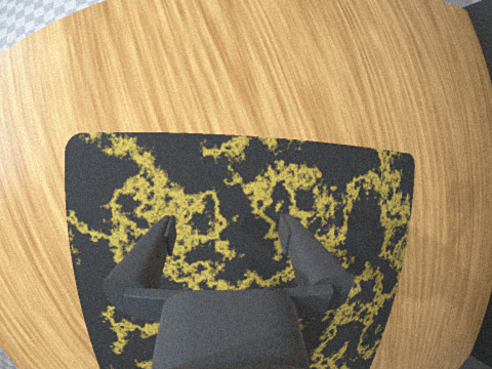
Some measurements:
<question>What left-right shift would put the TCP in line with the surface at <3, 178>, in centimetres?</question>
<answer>Left by 22.0 centimetres.</answer>
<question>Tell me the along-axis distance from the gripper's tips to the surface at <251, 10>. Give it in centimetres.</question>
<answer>13.2 centimetres.</answer>
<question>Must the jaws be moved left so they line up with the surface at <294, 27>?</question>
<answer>No.</answer>
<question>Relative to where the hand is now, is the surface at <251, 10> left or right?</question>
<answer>Right.</answer>
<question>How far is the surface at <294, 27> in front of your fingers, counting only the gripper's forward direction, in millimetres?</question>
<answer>138 millimetres.</answer>
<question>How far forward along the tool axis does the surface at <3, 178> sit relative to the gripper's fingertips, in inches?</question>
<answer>0.9 inches.</answer>
